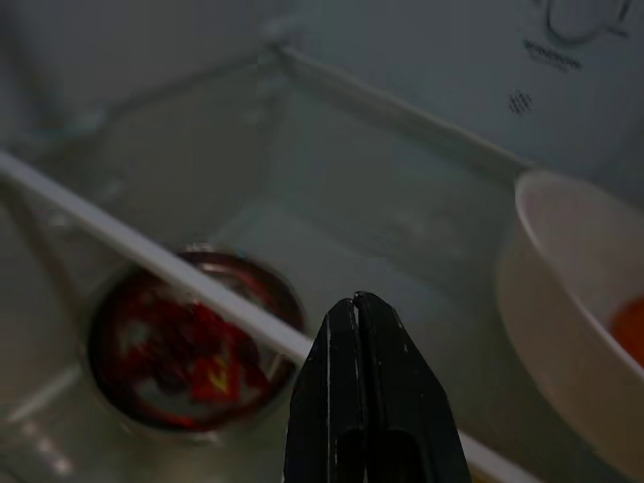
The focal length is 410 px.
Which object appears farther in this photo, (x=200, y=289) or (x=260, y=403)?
(x=260, y=403)

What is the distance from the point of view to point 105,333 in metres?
0.315

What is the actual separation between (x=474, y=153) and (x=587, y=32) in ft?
0.387

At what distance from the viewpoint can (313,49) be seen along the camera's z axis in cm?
40.3

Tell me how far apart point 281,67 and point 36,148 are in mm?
252

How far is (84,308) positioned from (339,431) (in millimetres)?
320

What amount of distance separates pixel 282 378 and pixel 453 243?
0.753ft

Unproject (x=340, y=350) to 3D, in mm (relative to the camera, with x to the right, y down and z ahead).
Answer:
(4, 23, 82)

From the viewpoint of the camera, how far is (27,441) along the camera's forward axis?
1.055ft

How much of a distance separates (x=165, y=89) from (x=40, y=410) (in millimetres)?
275

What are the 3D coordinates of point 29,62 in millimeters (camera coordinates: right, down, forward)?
(-148, -87, 207)

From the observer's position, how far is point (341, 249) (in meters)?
0.530

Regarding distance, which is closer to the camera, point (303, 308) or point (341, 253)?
point (303, 308)

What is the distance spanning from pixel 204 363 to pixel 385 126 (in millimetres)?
278

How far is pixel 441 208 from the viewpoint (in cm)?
41.8

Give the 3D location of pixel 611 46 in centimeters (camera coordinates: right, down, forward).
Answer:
(19.9, -12.9, 28.1)

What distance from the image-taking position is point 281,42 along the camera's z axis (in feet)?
1.299

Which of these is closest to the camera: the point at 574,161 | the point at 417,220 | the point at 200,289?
the point at 200,289

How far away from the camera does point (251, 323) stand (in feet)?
0.541

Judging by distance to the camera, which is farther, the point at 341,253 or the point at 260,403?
the point at 341,253

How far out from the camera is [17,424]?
0.318m

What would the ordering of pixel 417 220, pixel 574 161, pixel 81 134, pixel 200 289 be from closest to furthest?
pixel 200 289 → pixel 81 134 → pixel 574 161 → pixel 417 220

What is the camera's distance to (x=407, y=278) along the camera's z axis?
0.509 meters
